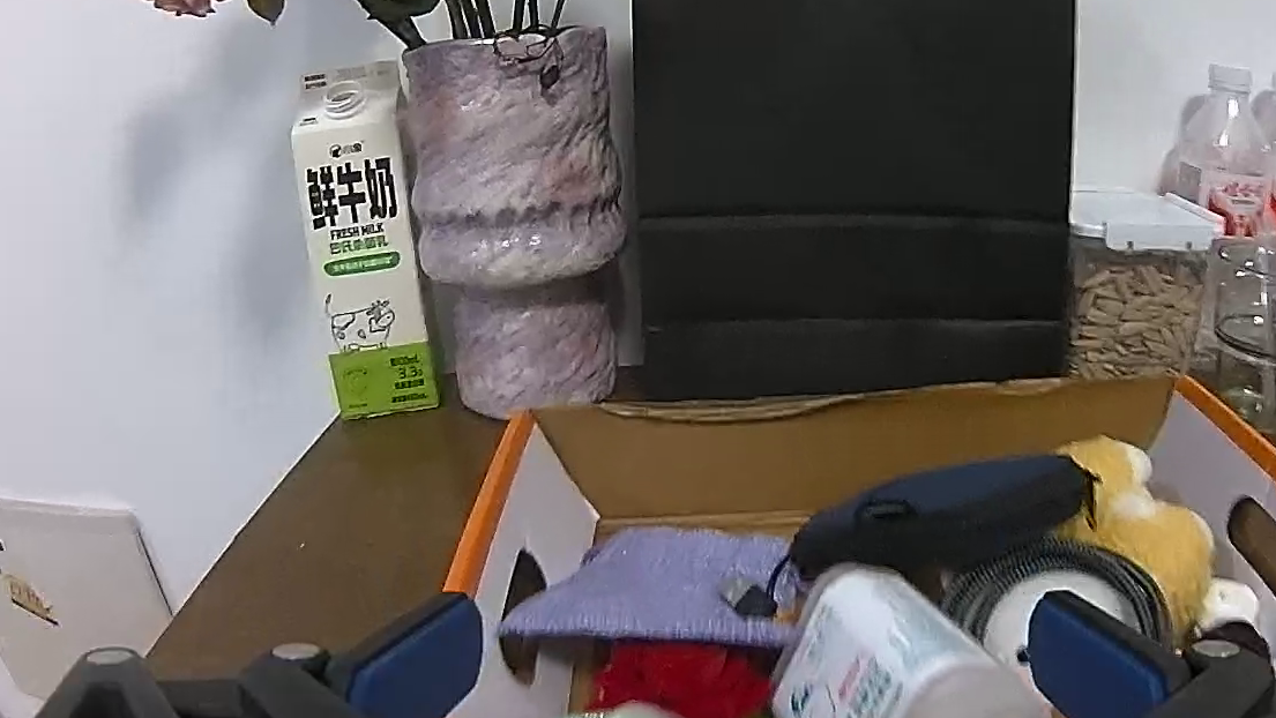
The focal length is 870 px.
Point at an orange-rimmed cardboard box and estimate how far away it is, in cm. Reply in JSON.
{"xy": [489, 503], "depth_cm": 31.3}
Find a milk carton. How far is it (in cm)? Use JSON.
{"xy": [362, 249], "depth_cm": 51.3}
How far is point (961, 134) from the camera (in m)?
0.47
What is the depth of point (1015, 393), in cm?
40.6
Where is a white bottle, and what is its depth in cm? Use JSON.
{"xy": [893, 688], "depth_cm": 23.6}
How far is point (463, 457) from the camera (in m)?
0.50
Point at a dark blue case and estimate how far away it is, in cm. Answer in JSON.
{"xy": [950, 509], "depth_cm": 28.5}
